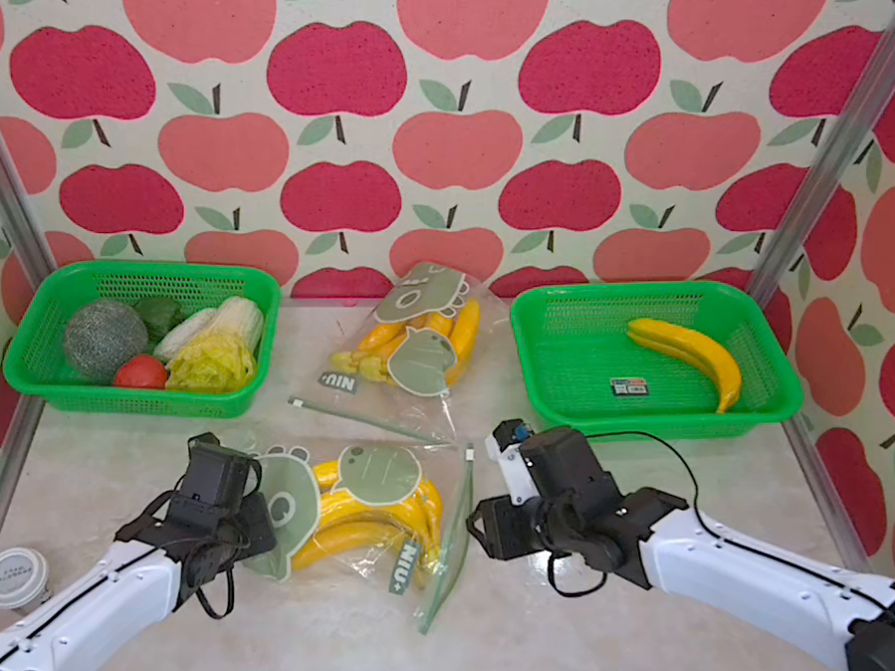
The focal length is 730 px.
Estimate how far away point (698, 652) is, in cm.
87.1
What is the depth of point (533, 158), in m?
1.084
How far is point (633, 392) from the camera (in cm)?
110.9
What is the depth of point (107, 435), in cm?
107.1
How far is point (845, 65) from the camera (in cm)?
95.3
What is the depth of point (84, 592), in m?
0.542
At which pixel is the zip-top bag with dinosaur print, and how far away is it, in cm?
(364, 509), 88.4 cm
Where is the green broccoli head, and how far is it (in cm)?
(102, 335), 104.8 cm
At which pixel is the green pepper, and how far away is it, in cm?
(158, 315), 115.0 cm
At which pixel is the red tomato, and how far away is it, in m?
(142, 371), 1.058 m
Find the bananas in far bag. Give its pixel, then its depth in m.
(370, 357), 1.089 m
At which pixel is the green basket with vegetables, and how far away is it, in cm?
(138, 336), 108.0 cm
